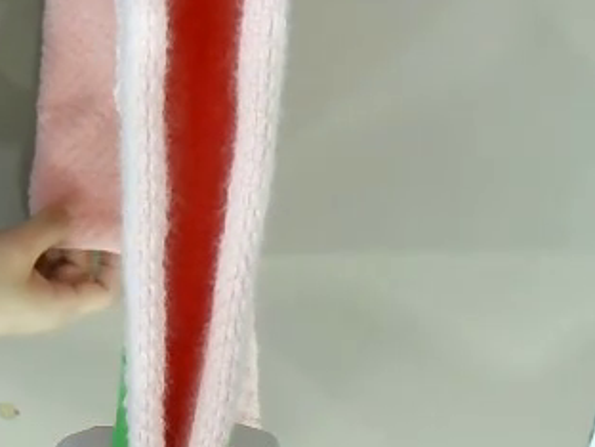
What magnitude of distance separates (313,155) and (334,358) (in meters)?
0.154

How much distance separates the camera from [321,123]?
475 millimetres

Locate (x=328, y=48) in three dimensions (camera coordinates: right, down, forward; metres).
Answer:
(0.024, -0.118, 0.462)

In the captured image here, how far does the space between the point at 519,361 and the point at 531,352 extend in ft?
0.038

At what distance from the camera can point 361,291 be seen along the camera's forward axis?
0.506 metres

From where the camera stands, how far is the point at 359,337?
515 mm

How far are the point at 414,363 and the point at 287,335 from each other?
0.102 metres

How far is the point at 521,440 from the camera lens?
1.791 ft

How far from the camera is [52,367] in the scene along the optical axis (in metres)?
0.513

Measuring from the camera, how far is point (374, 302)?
508mm

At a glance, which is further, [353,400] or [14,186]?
[353,400]

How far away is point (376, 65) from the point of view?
46.6cm

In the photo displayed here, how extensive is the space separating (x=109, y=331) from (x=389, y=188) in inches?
9.20

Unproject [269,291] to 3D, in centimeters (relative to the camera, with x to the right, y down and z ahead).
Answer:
(-1.9, 4.9, 50.3)

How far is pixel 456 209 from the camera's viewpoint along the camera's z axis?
49.4 cm

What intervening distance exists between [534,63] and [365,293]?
0.677ft

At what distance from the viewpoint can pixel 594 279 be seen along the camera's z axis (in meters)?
0.513

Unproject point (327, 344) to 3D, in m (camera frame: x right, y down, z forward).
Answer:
(0.024, 0.091, 0.516)

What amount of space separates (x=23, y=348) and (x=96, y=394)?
0.068m

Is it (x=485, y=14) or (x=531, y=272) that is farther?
(x=531, y=272)

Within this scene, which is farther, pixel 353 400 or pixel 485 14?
pixel 353 400
